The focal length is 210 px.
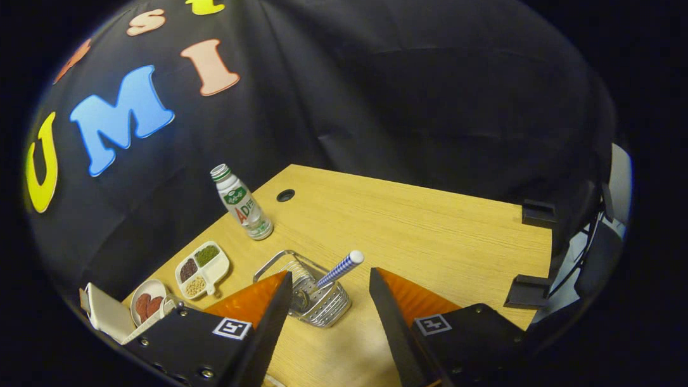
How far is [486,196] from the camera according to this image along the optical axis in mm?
700

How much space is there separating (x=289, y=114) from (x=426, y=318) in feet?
3.09

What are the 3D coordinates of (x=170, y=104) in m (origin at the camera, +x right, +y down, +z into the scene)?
(-0.572, -0.341, 0.440)

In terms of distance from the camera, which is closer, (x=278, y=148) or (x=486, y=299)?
(x=486, y=299)

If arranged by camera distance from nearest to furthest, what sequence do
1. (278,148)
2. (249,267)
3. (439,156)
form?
(249,267)
(439,156)
(278,148)

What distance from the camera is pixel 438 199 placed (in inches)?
15.65

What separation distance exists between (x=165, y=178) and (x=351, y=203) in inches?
23.64

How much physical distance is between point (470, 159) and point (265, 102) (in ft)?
2.77

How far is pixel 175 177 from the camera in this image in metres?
0.52

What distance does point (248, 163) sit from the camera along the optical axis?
29.10 inches

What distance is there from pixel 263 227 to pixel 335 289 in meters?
0.28

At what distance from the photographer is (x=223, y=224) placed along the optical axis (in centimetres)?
53.1

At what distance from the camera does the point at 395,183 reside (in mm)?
497

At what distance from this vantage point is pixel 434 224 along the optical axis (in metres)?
0.35

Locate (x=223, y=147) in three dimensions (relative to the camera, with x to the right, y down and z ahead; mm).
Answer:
(-436, -194, 646)

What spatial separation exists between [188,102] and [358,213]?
696mm

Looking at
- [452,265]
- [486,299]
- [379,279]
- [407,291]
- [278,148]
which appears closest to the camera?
[407,291]

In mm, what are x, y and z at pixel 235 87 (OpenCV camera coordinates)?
(-409, -470, 620)

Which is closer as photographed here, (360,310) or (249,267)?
(360,310)

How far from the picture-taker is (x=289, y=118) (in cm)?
84.8

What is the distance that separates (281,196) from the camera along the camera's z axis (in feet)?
1.94

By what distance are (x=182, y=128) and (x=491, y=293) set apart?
901 mm

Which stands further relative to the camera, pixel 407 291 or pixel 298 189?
pixel 298 189
